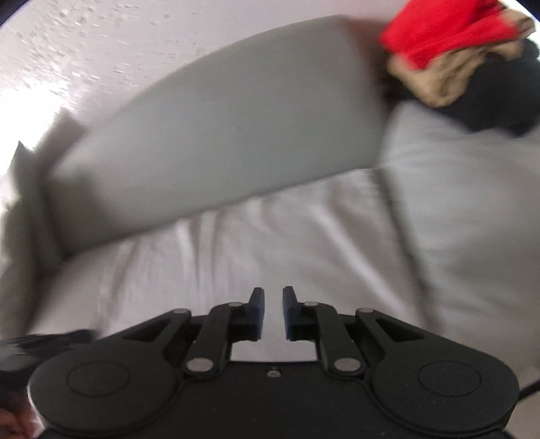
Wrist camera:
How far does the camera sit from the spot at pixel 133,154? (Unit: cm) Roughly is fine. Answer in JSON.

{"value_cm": 44}

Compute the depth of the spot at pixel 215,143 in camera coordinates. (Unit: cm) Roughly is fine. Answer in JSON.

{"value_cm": 40}

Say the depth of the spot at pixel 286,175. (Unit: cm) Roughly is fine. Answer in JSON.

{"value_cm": 40}

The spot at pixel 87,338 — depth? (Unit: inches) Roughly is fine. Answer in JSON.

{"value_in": 10}

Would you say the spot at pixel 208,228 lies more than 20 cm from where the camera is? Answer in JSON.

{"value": true}

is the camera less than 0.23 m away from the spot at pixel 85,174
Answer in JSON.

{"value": false}

